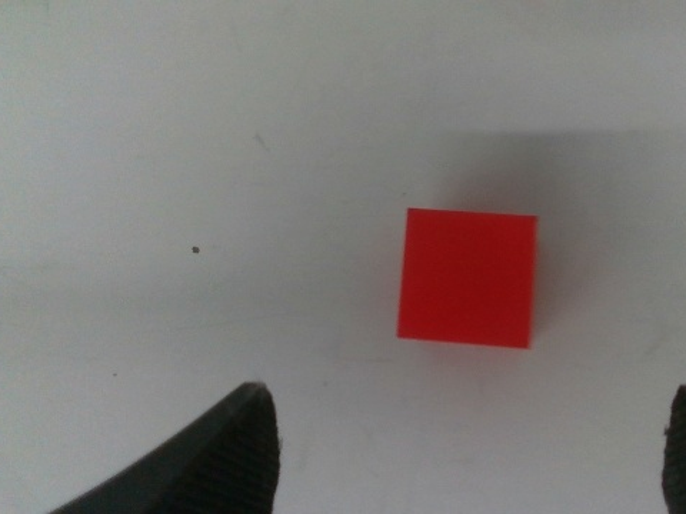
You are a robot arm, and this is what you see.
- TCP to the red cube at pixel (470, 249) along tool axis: 0.126m
